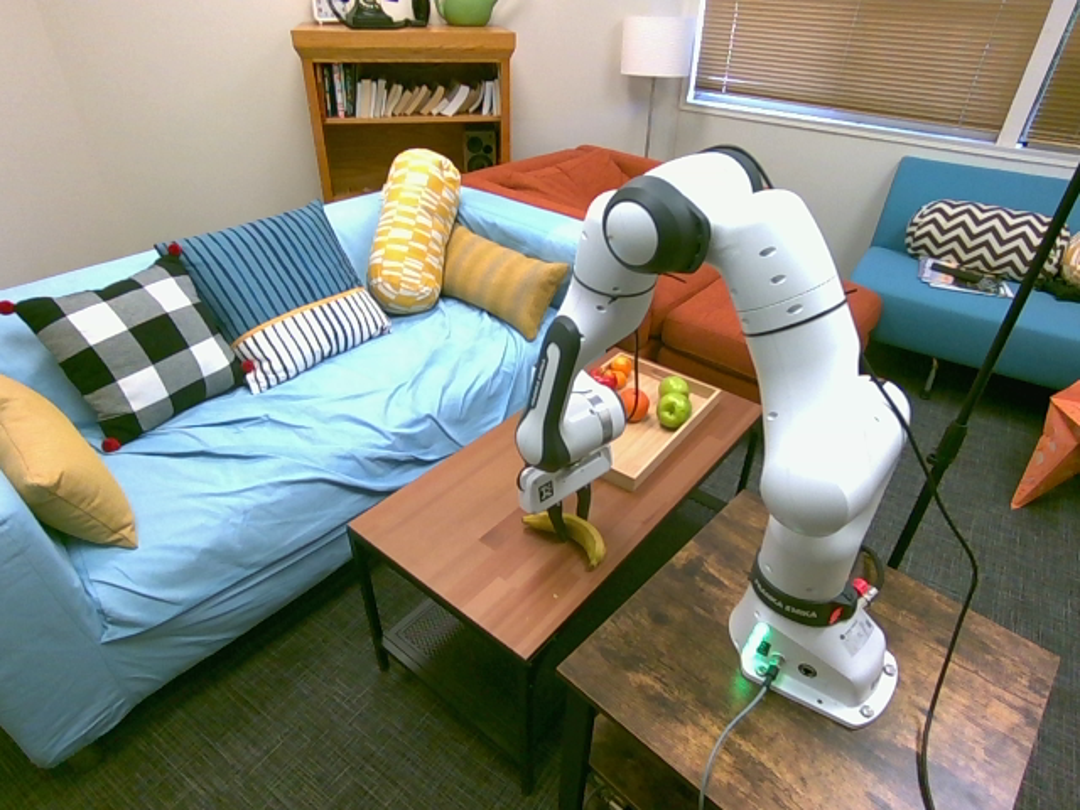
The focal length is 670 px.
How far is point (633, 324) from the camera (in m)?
0.890
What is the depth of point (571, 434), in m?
0.964
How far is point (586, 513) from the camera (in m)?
1.226
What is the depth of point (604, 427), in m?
1.007
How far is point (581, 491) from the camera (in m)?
1.208
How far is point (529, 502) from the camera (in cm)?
111.4
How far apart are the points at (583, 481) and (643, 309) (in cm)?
40.7
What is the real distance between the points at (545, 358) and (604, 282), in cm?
14.1
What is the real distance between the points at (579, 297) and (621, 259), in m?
0.086
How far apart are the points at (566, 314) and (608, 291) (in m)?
0.071
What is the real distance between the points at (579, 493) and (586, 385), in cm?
26.0
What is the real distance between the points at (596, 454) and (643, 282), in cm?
43.1
